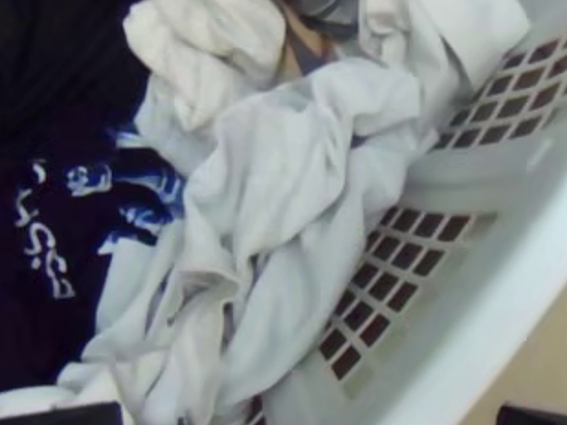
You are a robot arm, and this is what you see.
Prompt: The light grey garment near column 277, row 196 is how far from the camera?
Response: 323 millimetres

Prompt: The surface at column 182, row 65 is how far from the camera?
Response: 401 millimetres

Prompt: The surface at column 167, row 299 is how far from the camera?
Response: 362 millimetres

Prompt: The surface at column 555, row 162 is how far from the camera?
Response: 221 millimetres

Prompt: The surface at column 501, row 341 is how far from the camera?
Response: 200 millimetres

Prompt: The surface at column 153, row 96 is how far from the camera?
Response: 413 millimetres

